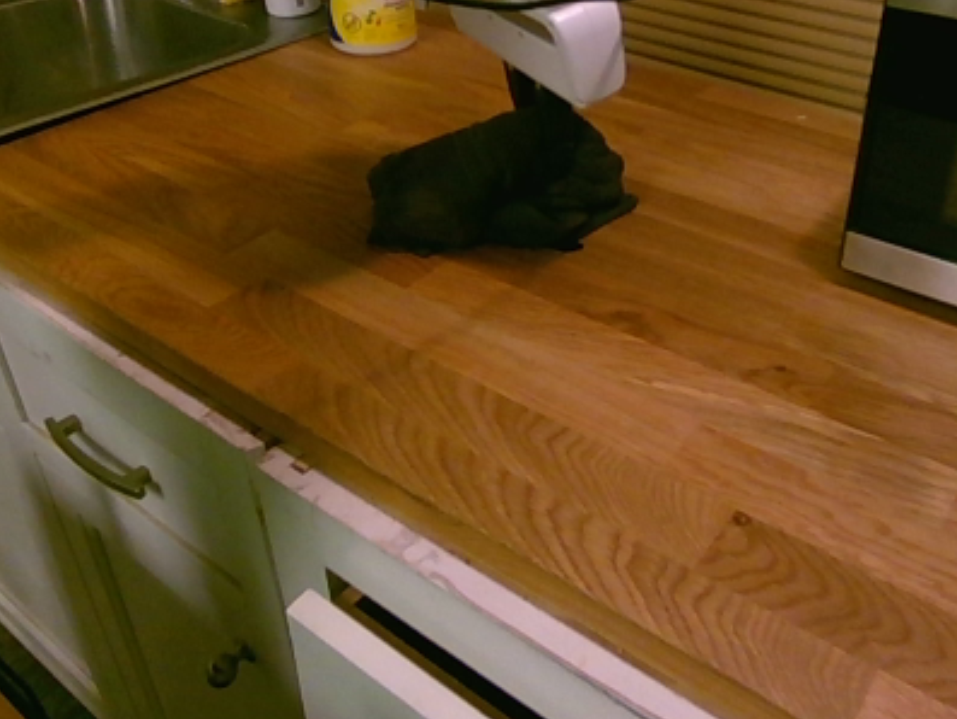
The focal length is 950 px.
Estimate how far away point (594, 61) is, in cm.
61.8
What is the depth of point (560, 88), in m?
0.652
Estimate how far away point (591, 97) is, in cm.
62.8
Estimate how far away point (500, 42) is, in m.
0.711
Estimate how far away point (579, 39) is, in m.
0.608
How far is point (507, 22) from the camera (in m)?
0.686
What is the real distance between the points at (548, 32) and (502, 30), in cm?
7.0
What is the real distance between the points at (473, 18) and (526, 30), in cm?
9.0
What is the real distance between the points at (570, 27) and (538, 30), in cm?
5.2
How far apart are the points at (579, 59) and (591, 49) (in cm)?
1.0
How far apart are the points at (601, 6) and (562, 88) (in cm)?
6.4
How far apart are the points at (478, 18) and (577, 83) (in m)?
0.147
